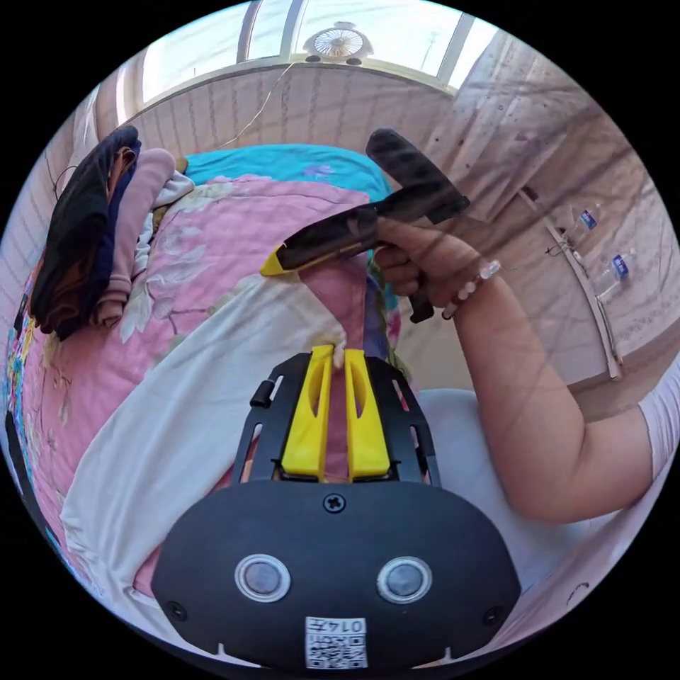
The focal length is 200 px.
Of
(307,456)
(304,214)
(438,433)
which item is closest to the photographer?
(307,456)

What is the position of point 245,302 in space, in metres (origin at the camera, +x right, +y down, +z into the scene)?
(-0.106, -0.046, 0.196)

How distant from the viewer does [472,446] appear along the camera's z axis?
184 millimetres

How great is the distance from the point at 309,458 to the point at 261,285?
195 millimetres

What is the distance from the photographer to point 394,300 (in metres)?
0.279

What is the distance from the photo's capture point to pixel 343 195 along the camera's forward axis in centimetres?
29.6

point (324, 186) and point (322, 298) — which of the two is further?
point (324, 186)

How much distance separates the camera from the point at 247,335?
0.186 meters

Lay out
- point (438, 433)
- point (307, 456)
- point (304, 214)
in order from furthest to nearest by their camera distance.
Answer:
point (304, 214)
point (438, 433)
point (307, 456)

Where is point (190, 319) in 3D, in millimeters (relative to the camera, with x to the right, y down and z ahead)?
(-170, -30, 183)

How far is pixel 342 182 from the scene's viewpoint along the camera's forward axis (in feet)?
1.062

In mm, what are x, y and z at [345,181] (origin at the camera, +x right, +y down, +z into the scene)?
(3, -335, 326)

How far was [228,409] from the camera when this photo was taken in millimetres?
162

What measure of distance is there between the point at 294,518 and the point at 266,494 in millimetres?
11

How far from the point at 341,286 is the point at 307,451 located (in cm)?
19.0

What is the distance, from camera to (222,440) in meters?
0.150

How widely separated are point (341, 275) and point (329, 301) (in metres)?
0.039

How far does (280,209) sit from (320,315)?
20.6 cm

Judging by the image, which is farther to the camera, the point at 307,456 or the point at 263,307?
the point at 263,307

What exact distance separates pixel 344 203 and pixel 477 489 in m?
0.442

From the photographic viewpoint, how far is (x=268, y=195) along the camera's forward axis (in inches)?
10.95

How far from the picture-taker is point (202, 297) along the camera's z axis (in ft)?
0.632
